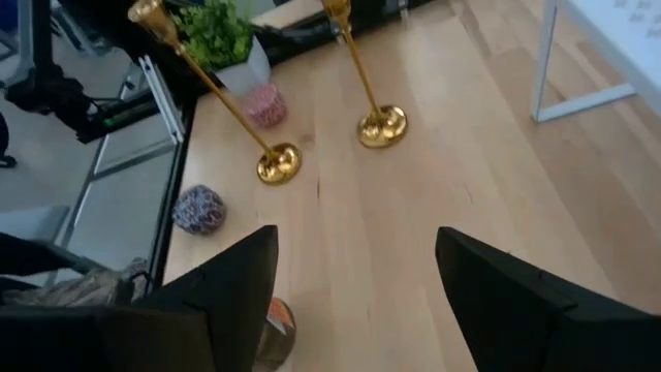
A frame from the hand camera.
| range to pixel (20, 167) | 267.4 cm |
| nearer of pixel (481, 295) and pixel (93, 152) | pixel (481, 295) |
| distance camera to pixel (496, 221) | 31.5 cm |
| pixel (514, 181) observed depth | 32.8 cm |
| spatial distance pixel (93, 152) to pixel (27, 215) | 199.4 cm |
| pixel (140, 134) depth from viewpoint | 212.9 cm |
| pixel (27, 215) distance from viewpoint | 68.2 cm |
